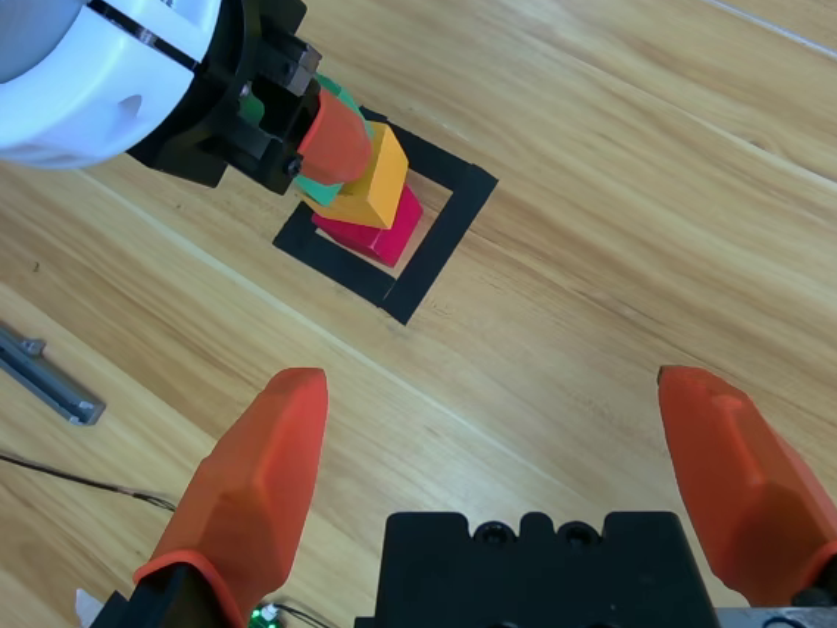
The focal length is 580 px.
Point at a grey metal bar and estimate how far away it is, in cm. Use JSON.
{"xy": [53, 381], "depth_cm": 35.3}
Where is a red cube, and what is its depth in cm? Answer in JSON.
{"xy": [375, 236], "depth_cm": 30.8}
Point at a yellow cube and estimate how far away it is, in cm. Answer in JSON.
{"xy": [375, 175], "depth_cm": 26.5}
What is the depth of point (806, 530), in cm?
9.2
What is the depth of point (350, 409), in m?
0.34
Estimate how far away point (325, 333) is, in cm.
34.4
